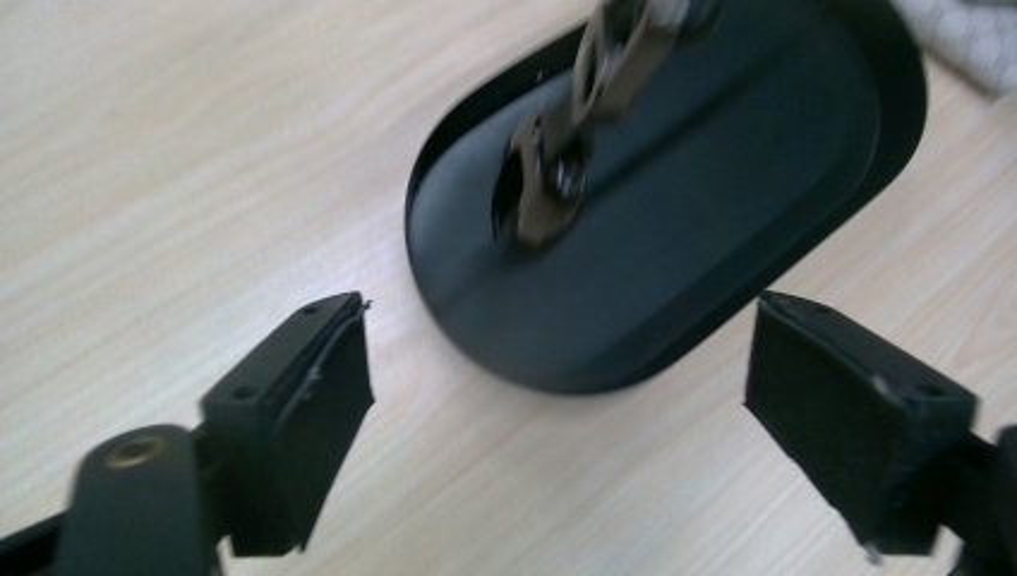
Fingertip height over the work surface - 13.6cm
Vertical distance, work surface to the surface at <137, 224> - 0.0cm
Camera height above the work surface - 24.7cm
